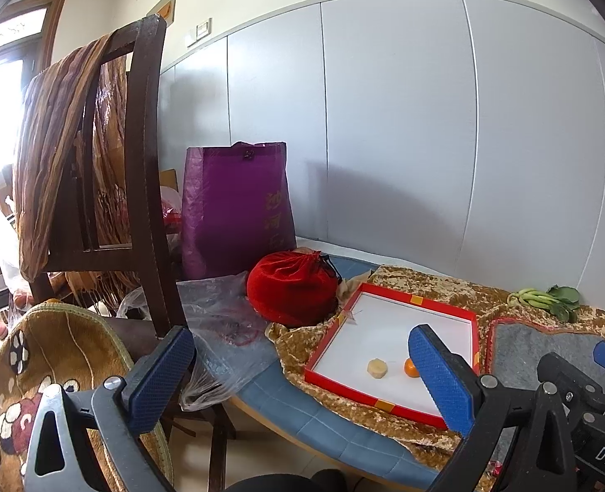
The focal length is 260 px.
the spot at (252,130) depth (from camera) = 780 mm
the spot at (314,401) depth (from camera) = 308 mm
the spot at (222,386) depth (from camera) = 321 mm
